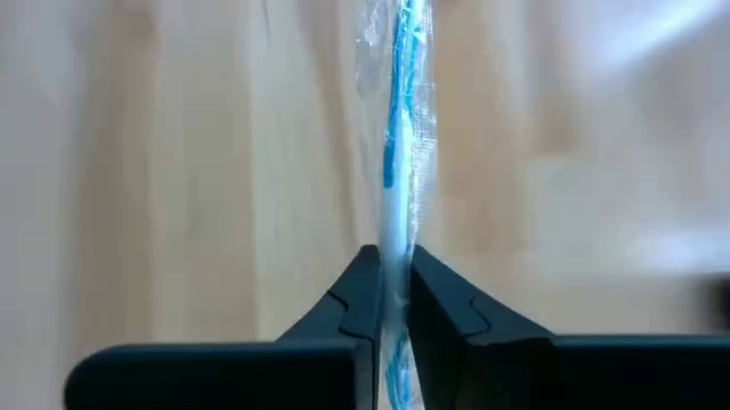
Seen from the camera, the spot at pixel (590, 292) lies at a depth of 17.7 cm.
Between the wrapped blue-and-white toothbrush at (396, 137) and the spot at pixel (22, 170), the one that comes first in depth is the wrapped blue-and-white toothbrush at (396, 137).
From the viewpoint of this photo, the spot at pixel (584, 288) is 17.7 cm away.
